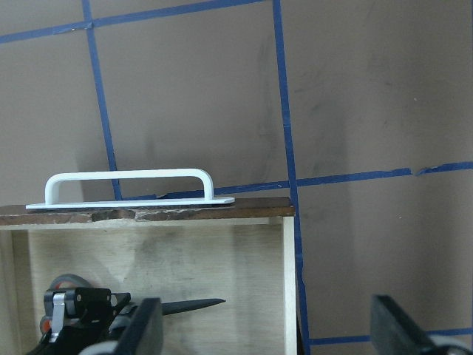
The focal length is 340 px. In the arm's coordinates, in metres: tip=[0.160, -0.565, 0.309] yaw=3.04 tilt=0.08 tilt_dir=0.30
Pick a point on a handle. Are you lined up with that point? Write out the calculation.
Handle: pixel (52, 188)
Where the gripper would land: (263, 225)
Gap right in the picture ≈ -0.209 m
Gap up in the picture ≈ 0.027 m
Picture right, in the arm's axes = (cos(yaw), sin(yaw)) = (cos(3.04), sin(3.04)) = (-0.995, 0.101)
Picture up, in the arm's axes = (-sin(yaw), cos(yaw)) = (-0.101, -0.995)
Move = gap right × picture right + gap up × picture up = -0.209 × (-0.995, 0.101) + 0.027 × (-0.101, -0.995) = (0.205, -0.048) m
Target = tip + move = (0.160, -0.565) + (0.205, -0.048) = (0.365, -0.613) m
Length of the move = √(0.205² + (-0.048)²) = 0.211 m
Lined up (within 0.02 m)? 0.211 ≥ 0.02, so no
